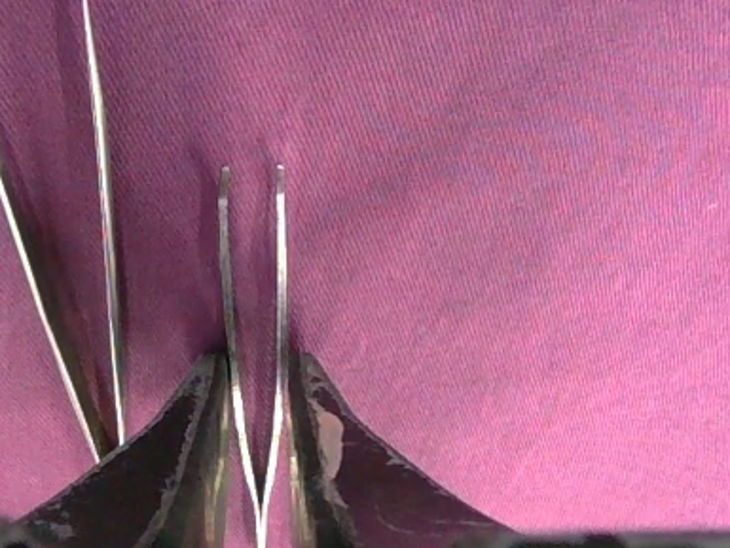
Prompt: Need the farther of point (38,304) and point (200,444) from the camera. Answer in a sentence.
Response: It's point (38,304).

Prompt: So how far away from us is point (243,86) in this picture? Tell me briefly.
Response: Maybe 0.115m.

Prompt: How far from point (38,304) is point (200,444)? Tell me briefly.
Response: Estimated: 0.042m.

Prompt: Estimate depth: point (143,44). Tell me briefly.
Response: Around 0.108m.

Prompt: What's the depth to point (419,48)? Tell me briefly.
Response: Around 0.118m.

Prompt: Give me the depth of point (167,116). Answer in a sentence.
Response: I'd estimate 0.115m.

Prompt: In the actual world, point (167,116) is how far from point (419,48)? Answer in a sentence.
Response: They're about 0.037m apart.

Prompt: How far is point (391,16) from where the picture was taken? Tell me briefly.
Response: Estimated at 0.114m.

